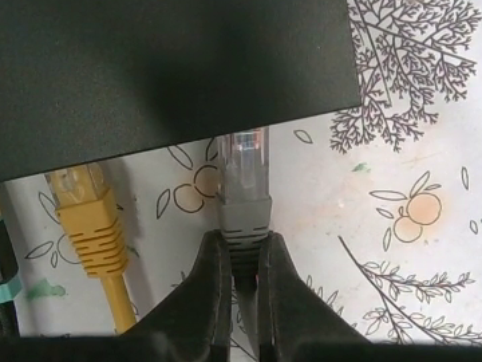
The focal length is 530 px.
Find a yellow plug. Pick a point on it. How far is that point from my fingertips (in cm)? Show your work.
Where the fingertips would meet: at (248, 246), depth ≈ 14.9 cm
Yellow plug: at (87, 213), depth ≈ 13.4 cm
Forward = object depth - fingertip depth = 13.4 - 14.9 = -1.5 cm
Right of the fingertips ≈ -4.1 cm
Down from the fingertips ≈ -1.0 cm
Total distance = √(forward² + right² + down²) = √((-1.5)² + (-4.1)² + (-1.0)²) = 4.5 cm
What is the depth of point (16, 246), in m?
0.153
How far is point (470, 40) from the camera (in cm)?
13.4
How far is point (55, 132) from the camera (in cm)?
11.4
